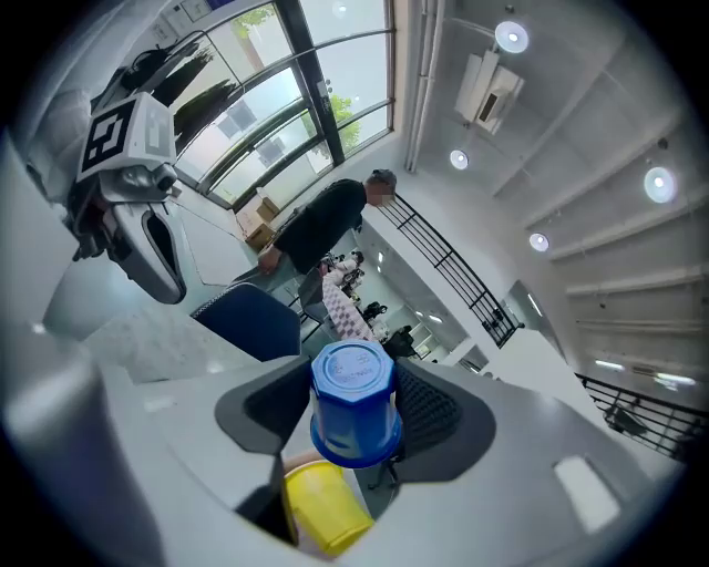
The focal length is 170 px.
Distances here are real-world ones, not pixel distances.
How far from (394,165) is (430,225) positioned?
7.570 feet

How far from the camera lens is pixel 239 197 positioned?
2.764 meters

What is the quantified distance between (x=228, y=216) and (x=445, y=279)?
5175 mm

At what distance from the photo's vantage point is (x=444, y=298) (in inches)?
159.29

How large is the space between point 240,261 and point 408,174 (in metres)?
5.320

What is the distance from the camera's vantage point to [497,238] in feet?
13.586

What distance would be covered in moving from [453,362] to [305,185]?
593.0 centimetres

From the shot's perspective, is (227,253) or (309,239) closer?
(309,239)

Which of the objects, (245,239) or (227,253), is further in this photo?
(245,239)

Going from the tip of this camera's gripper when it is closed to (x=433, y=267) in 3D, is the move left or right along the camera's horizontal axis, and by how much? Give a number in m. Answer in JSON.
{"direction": "right", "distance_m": 2.080}

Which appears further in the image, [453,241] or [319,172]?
[453,241]

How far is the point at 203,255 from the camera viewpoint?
4.680ft

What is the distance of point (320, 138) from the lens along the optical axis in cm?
280.7

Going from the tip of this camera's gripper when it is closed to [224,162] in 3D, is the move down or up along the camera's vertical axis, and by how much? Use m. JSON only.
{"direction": "up", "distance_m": 1.915}

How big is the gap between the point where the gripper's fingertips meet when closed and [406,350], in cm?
384.6

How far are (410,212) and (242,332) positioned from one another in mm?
5044

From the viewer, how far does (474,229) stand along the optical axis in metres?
4.285

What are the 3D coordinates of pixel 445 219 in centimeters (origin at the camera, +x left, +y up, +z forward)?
(-265.6, 167.2, 444.7)

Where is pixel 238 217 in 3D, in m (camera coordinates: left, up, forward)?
(2.282, 1.156, 2.796)

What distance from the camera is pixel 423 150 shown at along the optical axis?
189.14 inches

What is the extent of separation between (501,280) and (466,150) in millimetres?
3977

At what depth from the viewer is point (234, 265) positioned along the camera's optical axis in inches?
74.37

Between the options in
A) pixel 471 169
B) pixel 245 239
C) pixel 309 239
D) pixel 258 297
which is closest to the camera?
pixel 258 297

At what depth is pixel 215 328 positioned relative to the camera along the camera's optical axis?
39.6cm

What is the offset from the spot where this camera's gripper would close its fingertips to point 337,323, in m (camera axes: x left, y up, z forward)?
(0.210, -0.512, 1.846)

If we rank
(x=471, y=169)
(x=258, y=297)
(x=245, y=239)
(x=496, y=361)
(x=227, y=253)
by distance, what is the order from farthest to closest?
1. (x=471, y=169)
2. (x=496, y=361)
3. (x=245, y=239)
4. (x=227, y=253)
5. (x=258, y=297)

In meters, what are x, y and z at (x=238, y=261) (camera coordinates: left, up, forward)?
(1.614, 0.204, 2.044)
